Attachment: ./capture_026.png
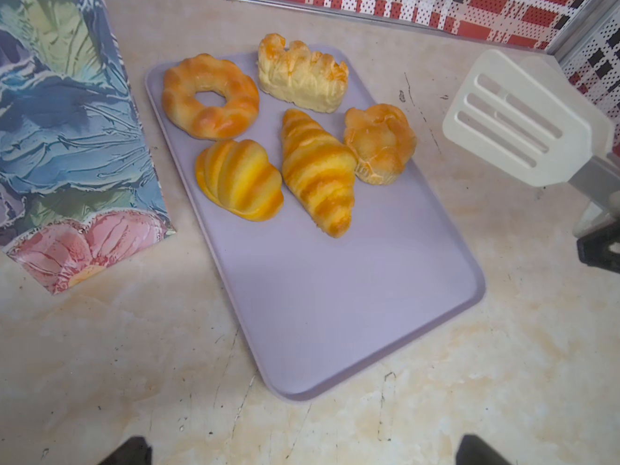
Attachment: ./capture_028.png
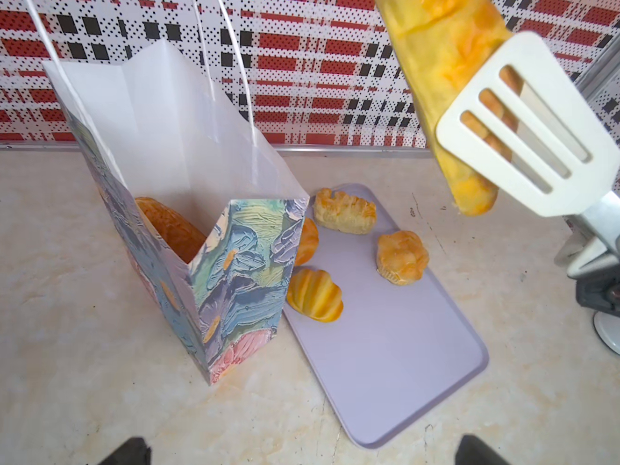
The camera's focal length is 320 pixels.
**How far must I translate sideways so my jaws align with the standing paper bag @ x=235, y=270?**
Looks like 5.2 centimeters to the left.

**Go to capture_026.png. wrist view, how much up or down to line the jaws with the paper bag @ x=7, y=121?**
Target offset 8.2 centimeters up.

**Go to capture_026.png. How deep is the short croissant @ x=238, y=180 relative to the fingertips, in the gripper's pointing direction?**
23.5 centimeters along the approach axis.

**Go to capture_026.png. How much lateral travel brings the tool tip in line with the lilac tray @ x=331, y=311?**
Maybe 3.2 centimeters to the right.

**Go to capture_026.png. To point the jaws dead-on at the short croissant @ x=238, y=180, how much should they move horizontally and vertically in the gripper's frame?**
5.5 centimeters to the left and 3.1 centimeters up in the gripper's frame.

